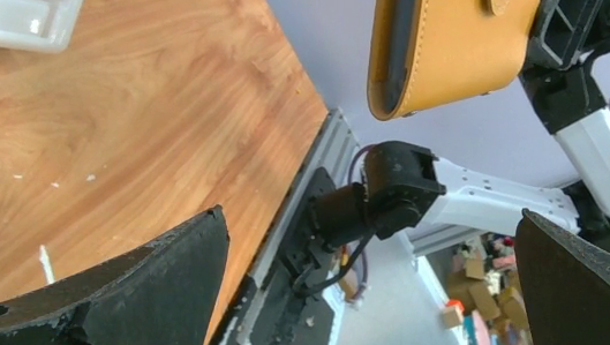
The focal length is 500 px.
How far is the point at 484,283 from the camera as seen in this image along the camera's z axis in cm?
417.0

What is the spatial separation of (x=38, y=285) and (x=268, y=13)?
53.7 centimetres

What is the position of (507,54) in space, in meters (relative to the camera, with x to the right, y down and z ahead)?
(0.093, -0.054, 0.217)

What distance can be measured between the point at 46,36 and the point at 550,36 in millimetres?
291

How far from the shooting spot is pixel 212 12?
572 mm

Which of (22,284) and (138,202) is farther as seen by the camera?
(138,202)

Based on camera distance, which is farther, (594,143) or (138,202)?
(594,143)

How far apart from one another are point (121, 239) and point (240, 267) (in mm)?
121

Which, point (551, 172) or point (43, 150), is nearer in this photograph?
point (43, 150)

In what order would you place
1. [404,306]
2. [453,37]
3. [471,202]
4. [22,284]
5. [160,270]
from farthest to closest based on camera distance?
[404,306] → [471,202] → [22,284] → [453,37] → [160,270]

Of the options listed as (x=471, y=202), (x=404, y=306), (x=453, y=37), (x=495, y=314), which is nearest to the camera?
(x=453, y=37)

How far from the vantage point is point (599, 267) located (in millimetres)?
93

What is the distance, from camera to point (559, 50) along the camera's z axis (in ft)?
0.938

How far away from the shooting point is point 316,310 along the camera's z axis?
0.503m

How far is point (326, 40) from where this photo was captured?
2.617 ft

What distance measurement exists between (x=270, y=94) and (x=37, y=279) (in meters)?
0.391

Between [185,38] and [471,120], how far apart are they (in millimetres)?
500

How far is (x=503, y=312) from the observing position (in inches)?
160.68

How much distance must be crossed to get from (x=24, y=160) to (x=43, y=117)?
0.035 meters

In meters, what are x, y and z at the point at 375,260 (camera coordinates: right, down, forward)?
(0.103, 0.126, 0.713)

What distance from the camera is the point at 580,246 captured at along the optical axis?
105 mm

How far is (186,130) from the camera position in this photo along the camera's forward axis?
0.441 m

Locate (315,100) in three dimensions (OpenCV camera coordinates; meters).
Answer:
(0.019, -0.108, 0.759)
